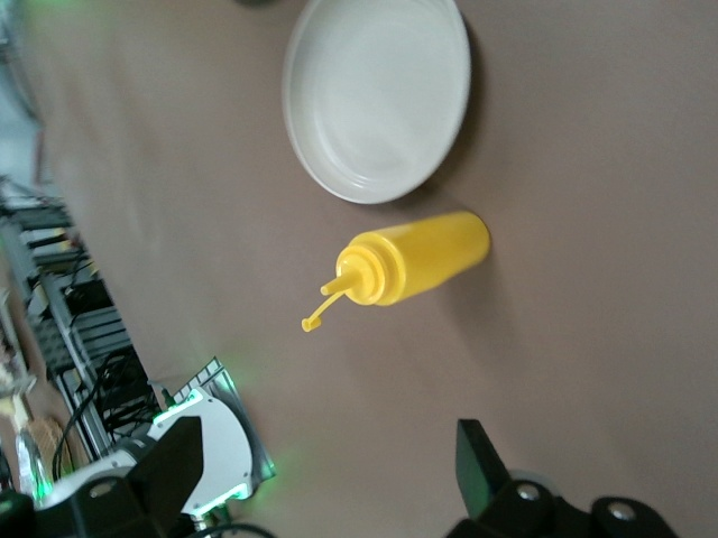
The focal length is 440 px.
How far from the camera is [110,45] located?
68.9cm

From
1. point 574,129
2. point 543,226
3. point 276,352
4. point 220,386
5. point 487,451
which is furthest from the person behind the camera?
point 220,386

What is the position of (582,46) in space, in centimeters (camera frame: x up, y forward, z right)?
(15.3, 29.3, 15.0)

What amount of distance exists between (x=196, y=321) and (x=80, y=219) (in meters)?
0.43

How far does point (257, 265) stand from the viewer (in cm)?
56.2

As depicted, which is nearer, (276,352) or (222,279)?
(276,352)

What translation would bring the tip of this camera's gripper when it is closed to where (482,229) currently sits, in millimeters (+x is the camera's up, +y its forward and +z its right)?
(93, 187, 109)

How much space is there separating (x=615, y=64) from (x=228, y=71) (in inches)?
16.70

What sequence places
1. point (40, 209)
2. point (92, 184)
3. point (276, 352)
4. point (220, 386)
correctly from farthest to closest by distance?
point (40, 209) → point (92, 184) → point (220, 386) → point (276, 352)

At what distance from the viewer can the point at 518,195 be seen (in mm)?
338

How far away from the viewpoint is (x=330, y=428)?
53.3cm

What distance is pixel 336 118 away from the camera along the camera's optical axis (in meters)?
0.43

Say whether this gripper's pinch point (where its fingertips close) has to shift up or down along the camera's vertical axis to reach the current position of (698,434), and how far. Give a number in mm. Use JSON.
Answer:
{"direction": "down", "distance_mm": 51}

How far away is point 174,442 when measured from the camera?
0.13 metres

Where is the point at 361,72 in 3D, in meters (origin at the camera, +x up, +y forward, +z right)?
(0.185, 0.402, 0.000)

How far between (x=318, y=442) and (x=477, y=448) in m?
0.47

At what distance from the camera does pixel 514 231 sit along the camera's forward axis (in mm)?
345

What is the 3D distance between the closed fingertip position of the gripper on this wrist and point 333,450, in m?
0.41

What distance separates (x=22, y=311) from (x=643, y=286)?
1.66m

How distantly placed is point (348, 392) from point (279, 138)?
30.2cm

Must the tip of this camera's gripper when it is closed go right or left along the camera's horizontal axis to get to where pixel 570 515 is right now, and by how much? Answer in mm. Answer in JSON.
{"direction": "right", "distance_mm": 60}

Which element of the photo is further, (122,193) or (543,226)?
(122,193)

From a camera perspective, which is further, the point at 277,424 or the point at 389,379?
the point at 277,424

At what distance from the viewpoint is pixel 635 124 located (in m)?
0.28

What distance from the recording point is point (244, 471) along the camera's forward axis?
0.63 meters

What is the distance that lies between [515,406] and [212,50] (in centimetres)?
53.1

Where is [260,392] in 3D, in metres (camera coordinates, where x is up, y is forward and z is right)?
(-0.172, 0.611, -0.143)
